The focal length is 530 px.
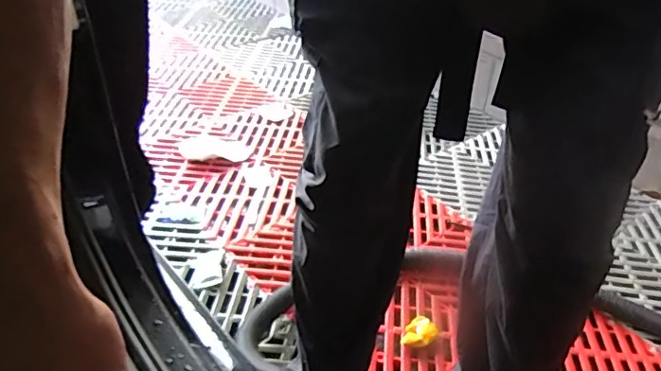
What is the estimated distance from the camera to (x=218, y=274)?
108.0 cm

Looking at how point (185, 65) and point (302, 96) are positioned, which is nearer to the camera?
point (302, 96)

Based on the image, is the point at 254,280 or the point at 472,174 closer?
the point at 254,280

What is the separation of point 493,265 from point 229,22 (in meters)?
2.055

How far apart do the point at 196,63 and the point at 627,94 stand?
1.763 meters

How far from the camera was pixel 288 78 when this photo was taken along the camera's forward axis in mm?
1910

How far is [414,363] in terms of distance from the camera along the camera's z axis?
2.994 ft

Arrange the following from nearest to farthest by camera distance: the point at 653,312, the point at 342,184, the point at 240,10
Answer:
the point at 342,184
the point at 653,312
the point at 240,10

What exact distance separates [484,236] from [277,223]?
0.635 meters

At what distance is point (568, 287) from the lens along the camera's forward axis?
0.531 m

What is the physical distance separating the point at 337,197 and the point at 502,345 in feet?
0.905

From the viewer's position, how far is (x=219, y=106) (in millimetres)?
1693

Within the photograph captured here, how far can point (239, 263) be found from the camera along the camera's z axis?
1.117m

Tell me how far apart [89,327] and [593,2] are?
1.415ft

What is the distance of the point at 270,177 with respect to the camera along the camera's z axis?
1.375 m

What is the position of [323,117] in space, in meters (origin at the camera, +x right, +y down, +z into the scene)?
(-0.007, -0.069, 0.548)

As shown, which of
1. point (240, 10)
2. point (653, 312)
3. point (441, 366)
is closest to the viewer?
point (441, 366)

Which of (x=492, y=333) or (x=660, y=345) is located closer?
(x=492, y=333)

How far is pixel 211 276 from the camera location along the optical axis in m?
1.075

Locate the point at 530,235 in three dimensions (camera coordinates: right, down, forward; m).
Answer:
(0.201, 0.050, 0.521)

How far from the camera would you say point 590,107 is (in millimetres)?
455

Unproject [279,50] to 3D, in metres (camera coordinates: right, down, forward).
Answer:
(-0.199, -0.535, 2.129)

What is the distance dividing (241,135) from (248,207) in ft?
1.158
